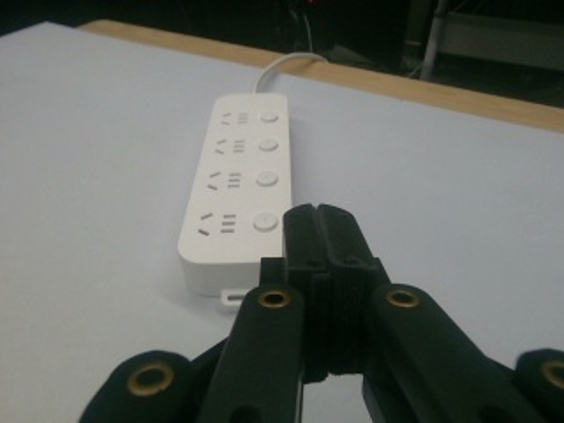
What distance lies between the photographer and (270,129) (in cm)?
31.2

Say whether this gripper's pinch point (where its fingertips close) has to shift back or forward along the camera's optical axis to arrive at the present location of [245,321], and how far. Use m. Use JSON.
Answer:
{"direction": "back", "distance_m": 0.048}

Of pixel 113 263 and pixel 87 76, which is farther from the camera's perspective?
pixel 87 76

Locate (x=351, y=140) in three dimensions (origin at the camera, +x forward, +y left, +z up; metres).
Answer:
(0.356, -0.064, 0.066)

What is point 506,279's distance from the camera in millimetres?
238

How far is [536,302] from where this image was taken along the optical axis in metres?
0.225

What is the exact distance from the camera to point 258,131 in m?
0.311

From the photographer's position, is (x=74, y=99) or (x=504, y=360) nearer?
(x=504, y=360)

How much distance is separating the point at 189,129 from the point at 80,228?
0.146 meters

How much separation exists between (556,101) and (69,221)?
7.024ft

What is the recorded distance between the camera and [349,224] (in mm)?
90

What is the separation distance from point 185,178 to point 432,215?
195 millimetres

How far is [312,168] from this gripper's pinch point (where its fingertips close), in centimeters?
21.7

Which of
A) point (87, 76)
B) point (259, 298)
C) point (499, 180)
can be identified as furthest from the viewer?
point (87, 76)

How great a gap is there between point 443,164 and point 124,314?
0.886 ft

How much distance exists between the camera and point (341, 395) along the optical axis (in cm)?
18.6

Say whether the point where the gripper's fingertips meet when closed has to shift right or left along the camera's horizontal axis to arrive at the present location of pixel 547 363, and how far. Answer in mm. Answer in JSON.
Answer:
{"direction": "right", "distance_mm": 33}

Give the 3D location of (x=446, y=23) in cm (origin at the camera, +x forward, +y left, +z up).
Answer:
(160.9, -68.9, 78.7)

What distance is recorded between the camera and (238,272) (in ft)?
0.707

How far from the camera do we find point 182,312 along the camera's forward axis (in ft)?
0.728

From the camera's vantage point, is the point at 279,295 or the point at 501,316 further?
the point at 501,316

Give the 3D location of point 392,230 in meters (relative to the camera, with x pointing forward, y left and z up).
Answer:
(0.270, -0.077, -0.013)

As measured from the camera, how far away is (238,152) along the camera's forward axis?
28.8 centimetres

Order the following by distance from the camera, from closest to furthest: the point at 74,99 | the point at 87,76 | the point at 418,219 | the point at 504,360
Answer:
the point at 504,360 < the point at 418,219 < the point at 74,99 < the point at 87,76

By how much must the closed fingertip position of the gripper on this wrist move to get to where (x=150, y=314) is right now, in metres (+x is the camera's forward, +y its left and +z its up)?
(0.108, 0.083, -0.053)

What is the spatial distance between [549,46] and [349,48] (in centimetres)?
87.7

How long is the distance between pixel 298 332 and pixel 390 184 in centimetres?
26.3
